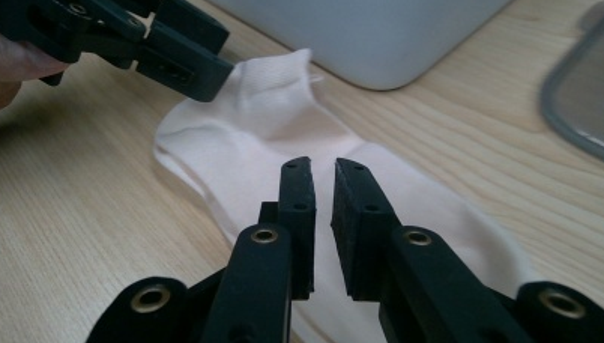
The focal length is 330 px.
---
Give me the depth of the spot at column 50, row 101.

approx. 20.9 cm

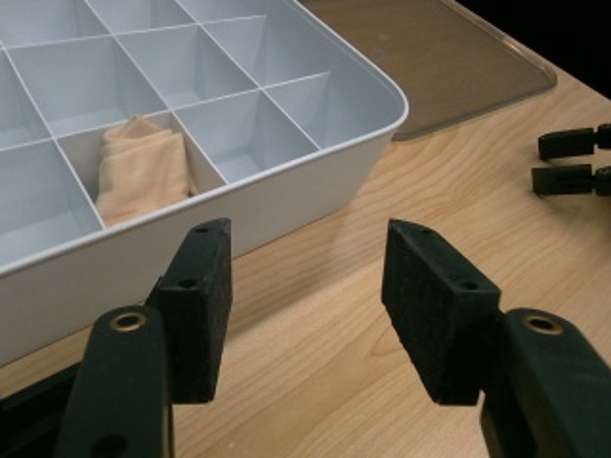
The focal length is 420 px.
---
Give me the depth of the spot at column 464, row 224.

approx. 31.5 cm

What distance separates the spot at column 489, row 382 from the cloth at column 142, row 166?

approx. 17.9 cm

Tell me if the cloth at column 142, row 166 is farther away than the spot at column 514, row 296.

no

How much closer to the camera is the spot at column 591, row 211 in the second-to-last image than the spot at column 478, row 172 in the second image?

21.1 cm

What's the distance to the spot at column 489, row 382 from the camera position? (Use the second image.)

approx. 7.5 cm

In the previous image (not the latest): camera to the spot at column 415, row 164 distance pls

approx. 16.7 cm

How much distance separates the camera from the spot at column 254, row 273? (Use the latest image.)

approx. 23.9 cm

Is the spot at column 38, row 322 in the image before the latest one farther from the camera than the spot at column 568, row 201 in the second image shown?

no

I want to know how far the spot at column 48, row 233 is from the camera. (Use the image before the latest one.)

approx. 15.4 cm

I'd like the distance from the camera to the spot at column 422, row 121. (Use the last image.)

approx. 38.0 cm

